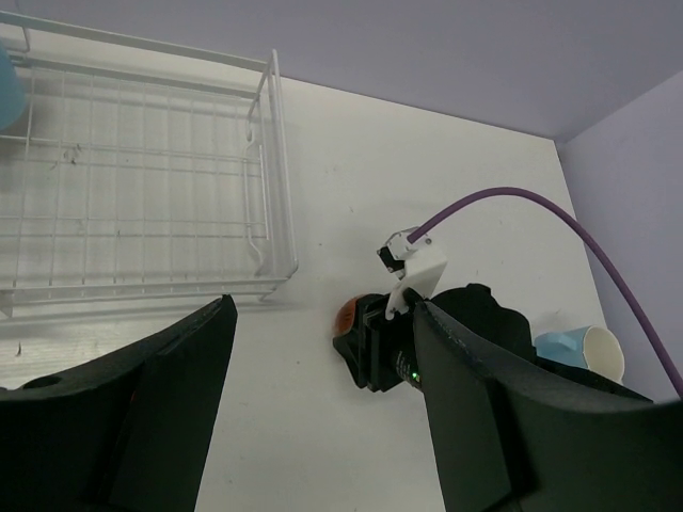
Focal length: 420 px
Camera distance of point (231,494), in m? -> 0.429 meters
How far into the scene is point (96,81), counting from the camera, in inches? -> 19.9 inches
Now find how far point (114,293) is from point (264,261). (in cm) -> 17.0 centimeters
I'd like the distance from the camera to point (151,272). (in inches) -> 18.3 inches
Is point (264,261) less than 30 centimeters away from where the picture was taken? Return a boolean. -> false
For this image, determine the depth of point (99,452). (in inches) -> 2.7 inches
